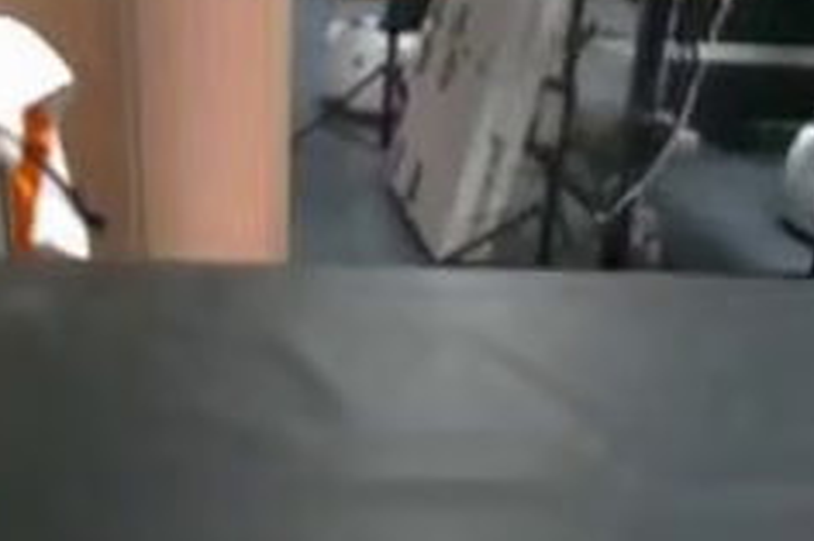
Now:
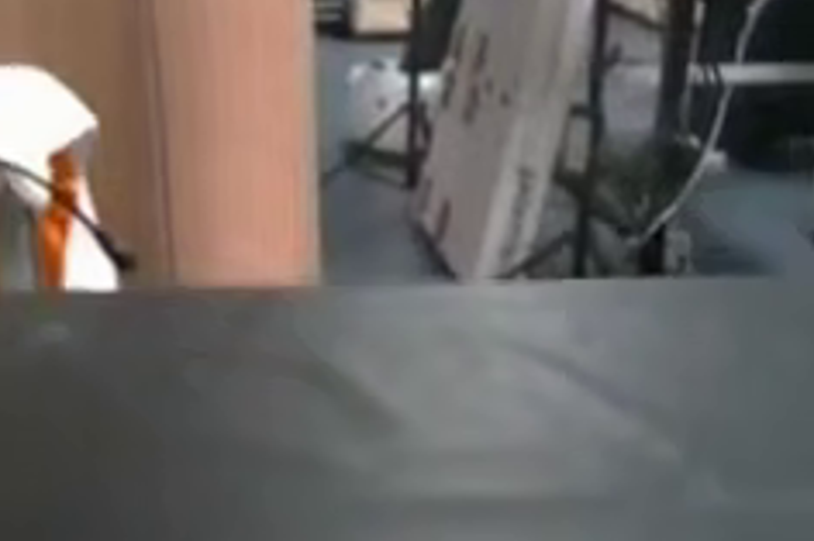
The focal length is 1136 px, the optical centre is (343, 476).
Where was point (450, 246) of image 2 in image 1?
[420, 210]
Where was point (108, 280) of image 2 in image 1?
[79, 239]
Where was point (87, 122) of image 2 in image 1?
[63, 77]
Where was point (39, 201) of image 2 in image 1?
[11, 158]
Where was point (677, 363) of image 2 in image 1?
[611, 358]
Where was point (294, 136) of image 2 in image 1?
[269, 96]
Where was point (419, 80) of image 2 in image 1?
[397, 41]
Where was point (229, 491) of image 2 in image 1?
[184, 461]
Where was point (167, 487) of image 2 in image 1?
[126, 455]
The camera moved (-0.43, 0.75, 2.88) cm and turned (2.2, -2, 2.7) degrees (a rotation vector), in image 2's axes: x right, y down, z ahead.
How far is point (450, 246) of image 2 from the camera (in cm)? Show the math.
In image 1: (420, 210)
Lens distortion: small
Corrected for the turn = (420, 210) rotated by (-2.2, 2, -2.7) degrees = (448, 251)
Parallax in y = 251 - 246 = 5 px, too small to triangulate
Depth ≈ 292.0 cm
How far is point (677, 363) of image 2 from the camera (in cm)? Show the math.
In image 1: (611, 358)
Lens distortion: small
Corrected for the turn = (611, 358) rotated by (-2.2, 2, -2.7) degrees = (647, 388)
Parallax in x = 647 - 677 = -30 px
Pixels from centre = 647 - 343 = 304 px
Depth = (focal length · move right - pixels from centre · move ahead) / parallax = (1136 · (-0.43) - 304 · 2.88) / (-30) = (-488.48 - 875.52) / (-30) = -1364 / (-30) = 45.5 cm
